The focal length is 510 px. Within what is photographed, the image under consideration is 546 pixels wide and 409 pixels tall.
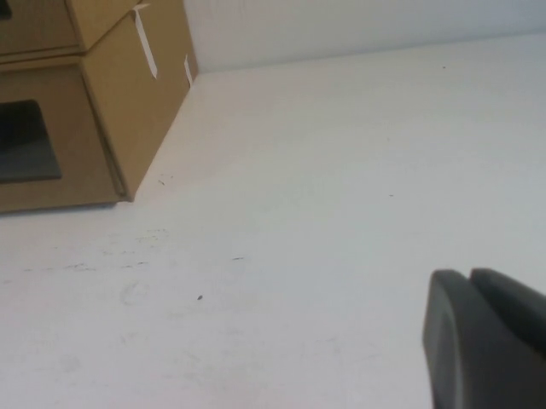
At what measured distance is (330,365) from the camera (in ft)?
0.986

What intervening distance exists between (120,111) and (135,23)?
105mm

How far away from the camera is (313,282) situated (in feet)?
1.183

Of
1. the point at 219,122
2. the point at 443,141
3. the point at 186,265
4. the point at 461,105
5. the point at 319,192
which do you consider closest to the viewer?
the point at 186,265

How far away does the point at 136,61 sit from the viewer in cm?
50.9

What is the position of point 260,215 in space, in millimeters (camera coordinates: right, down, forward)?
(-5, 4, 440)

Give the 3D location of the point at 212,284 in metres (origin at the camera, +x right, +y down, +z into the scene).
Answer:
(-0.039, 0.054, 0.374)

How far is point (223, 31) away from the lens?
73.3 centimetres

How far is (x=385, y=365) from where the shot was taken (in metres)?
0.296

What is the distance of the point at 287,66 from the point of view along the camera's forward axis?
747mm

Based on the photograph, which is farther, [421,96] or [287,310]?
[421,96]

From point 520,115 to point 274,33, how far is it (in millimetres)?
359

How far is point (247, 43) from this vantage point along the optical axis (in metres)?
0.741

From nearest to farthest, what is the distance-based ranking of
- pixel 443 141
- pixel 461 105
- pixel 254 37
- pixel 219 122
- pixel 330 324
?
pixel 330 324
pixel 443 141
pixel 461 105
pixel 219 122
pixel 254 37

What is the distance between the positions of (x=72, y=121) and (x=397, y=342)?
12.25 inches

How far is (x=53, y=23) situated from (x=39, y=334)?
0.741 ft

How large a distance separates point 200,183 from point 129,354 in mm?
207

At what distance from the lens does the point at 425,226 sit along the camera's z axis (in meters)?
0.394

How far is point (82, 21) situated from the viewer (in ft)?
1.279

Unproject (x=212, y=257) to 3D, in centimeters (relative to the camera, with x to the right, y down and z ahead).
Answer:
(-4.1, 3.7, 40.0)

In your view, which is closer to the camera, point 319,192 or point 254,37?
point 319,192

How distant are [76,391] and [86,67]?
0.240m

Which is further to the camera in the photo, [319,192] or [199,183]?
[199,183]
